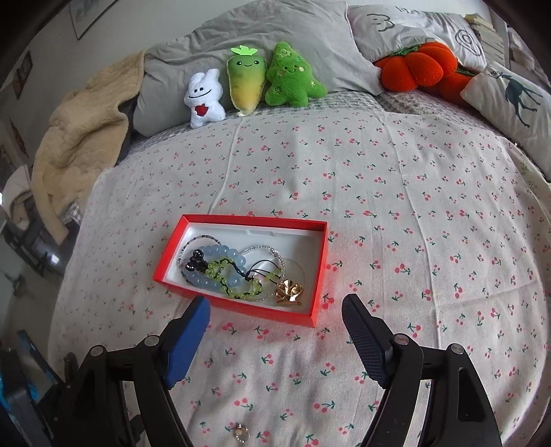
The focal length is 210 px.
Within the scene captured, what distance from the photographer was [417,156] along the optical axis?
0.279 metres

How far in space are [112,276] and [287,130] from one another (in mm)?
408

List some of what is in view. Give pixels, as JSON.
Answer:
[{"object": "beige blanket", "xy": [79, 134]}, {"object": "orange pumpkin", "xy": [419, 69]}]

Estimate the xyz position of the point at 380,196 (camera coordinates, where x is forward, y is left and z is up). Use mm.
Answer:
(270, -146, 64)

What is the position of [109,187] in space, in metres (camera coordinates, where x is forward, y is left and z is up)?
(0.479, 0.507, 0.165)

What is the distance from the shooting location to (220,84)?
47.4cm

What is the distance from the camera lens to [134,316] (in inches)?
9.16

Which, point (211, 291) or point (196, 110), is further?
point (196, 110)

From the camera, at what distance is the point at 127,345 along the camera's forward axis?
21.1cm

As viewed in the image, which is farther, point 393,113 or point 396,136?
point 393,113

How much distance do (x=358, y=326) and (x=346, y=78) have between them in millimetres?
680

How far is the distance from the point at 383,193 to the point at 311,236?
151mm

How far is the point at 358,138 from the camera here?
0.315 metres

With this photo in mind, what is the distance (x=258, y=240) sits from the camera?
226 mm

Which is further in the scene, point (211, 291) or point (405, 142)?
point (405, 142)

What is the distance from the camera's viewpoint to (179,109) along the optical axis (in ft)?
1.804

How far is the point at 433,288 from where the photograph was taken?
0.181 metres

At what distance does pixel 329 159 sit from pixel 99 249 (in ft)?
1.653
